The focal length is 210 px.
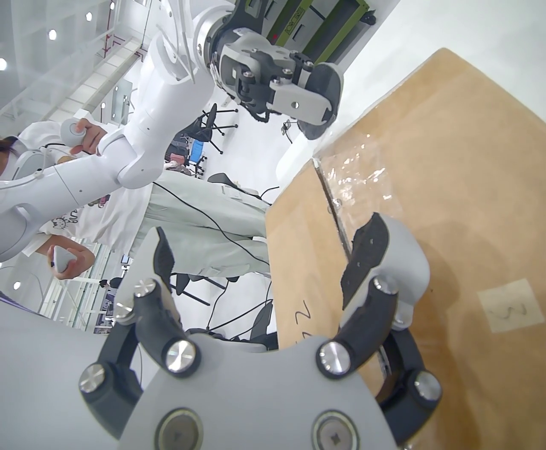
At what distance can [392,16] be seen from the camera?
342 mm

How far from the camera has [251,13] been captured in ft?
0.65

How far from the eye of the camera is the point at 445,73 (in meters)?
0.12

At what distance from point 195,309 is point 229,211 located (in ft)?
6.86

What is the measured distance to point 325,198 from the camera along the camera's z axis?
7.42 inches

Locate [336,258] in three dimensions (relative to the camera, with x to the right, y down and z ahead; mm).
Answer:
(57, 35, 163)

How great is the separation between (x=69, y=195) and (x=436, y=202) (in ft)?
1.74

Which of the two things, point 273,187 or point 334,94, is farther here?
point 273,187

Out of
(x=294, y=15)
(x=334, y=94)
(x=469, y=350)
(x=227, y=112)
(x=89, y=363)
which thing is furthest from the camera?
(x=227, y=112)

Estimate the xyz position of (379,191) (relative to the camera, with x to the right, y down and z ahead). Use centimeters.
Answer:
(8.2, -1.7, 14.4)

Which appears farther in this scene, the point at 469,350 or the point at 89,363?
the point at 89,363

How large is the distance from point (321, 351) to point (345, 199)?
0.14 metres

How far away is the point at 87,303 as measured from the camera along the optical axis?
3.93 metres

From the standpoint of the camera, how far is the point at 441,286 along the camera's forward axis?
0.10 meters

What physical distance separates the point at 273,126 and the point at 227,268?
161.1 cm

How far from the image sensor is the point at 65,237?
2.007ft

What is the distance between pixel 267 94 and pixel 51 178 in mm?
427

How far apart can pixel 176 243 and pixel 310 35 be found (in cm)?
168.2

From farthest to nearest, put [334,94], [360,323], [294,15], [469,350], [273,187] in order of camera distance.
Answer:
[273,187]
[294,15]
[334,94]
[469,350]
[360,323]

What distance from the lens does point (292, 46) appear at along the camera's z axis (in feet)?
4.73

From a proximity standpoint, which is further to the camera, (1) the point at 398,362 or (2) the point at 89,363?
(2) the point at 89,363

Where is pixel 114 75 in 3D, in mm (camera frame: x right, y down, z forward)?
(-3714, -3457, 4719)

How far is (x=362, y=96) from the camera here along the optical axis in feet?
1.24
